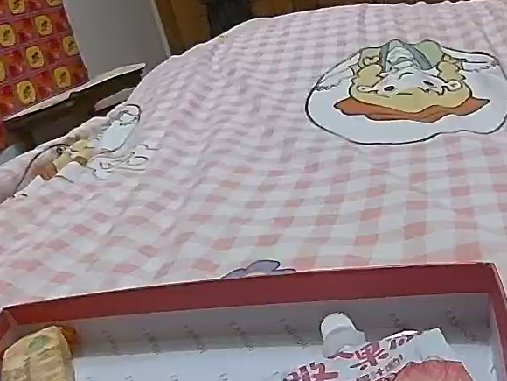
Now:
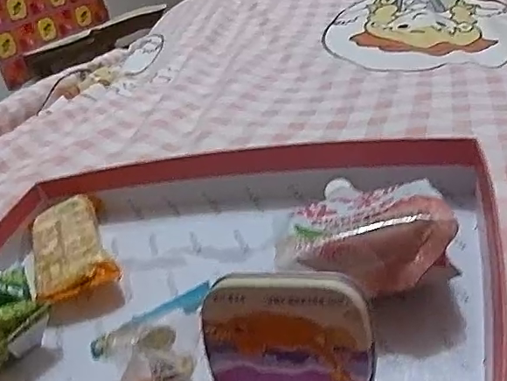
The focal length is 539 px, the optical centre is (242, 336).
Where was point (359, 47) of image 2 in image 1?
[345, 116]
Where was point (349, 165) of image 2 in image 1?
[346, 297]
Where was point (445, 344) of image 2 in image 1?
out of view
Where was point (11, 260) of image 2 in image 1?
out of view
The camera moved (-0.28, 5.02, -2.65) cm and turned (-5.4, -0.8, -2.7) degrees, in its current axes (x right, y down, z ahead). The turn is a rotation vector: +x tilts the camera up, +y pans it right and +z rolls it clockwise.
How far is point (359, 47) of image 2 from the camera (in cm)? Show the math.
Same point in image 1: (345, 116)
Lens distortion: too large to triangulate
Depth ≈ 58.7 cm
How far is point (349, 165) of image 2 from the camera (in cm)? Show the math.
Same point in image 1: (346, 297)
Lens distortion: too large to triangulate
Depth ≈ 26.7 cm
